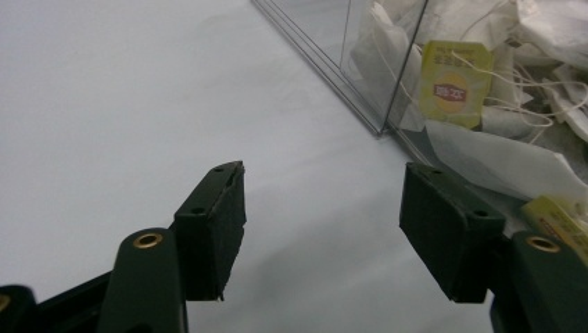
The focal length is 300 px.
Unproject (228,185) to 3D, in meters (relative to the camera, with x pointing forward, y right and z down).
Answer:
(0.082, -0.018, 0.005)

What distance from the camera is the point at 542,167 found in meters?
0.10

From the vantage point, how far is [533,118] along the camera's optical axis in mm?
103

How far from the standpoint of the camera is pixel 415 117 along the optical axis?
142 millimetres

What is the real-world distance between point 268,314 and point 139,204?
76mm

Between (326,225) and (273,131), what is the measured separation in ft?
0.20

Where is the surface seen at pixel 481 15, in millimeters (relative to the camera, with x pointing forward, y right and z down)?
(110, 69, -56)

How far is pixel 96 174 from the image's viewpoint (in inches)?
5.75

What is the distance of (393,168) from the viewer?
0.15 metres

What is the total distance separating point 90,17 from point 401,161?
260 millimetres

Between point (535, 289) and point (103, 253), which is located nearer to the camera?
point (535, 289)

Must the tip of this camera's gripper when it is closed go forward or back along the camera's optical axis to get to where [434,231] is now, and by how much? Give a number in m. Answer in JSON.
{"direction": "back", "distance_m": 0.037}

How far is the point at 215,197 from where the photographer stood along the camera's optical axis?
2.86 inches

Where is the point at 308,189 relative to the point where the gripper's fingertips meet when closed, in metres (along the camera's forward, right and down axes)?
(0.030, -0.003, 0.003)

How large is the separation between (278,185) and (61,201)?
0.324 feet

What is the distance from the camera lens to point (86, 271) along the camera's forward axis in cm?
11.7

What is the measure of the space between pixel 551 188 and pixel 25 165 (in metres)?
0.22

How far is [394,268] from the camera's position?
12.1cm

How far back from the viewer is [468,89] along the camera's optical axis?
11.1 centimetres

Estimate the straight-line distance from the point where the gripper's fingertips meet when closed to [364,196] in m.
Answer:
0.04

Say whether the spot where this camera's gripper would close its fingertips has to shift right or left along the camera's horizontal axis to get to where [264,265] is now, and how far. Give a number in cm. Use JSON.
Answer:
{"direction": "left", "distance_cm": 2.2}

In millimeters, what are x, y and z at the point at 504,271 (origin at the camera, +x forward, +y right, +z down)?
(61, 43, 21)

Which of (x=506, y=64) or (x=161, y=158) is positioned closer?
(x=506, y=64)

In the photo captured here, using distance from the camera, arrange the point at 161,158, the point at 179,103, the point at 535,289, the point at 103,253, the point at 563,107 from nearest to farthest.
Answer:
the point at 535,289 → the point at 563,107 → the point at 103,253 → the point at 161,158 → the point at 179,103

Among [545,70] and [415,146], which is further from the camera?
[415,146]

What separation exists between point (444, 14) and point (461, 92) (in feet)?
0.12

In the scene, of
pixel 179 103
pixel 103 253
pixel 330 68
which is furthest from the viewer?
pixel 330 68
